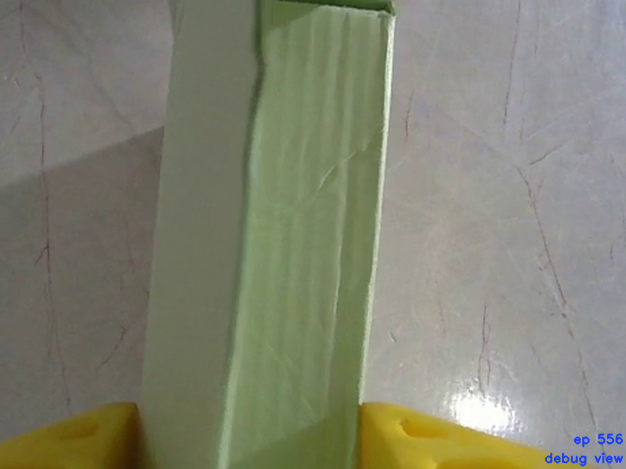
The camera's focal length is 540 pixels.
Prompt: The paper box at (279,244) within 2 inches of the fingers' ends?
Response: Yep.

